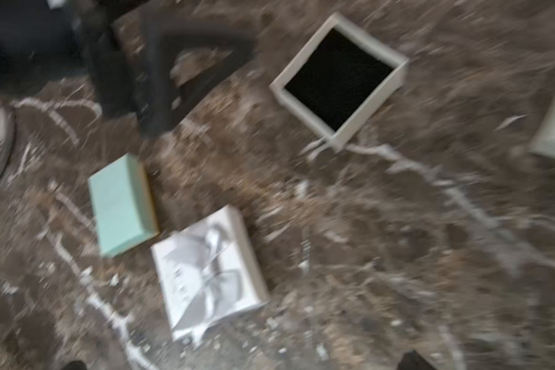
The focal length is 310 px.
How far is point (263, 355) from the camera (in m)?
0.25
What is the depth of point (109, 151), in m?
0.36
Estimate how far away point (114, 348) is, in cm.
30.0
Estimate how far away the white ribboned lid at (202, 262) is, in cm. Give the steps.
Actual size ~ 7.1 cm
Endpoints: (189, 226), (222, 319)
Size in the image = sqrt((222 - 189)**2 + (319 - 226)**2) = 99 px
Depth = focal length * actual size / size in the image = 310 * 7.1 / 99 = 22.2 cm
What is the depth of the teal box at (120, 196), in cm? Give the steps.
Actual size ~ 8.3 cm
Endpoints: (113, 162), (131, 248)
Size in the image = sqrt((131 - 113)**2 + (248 - 162)**2) = 88 px
Depth = focal length * actual size / size in the image = 310 * 8.3 / 88 = 29.2 cm
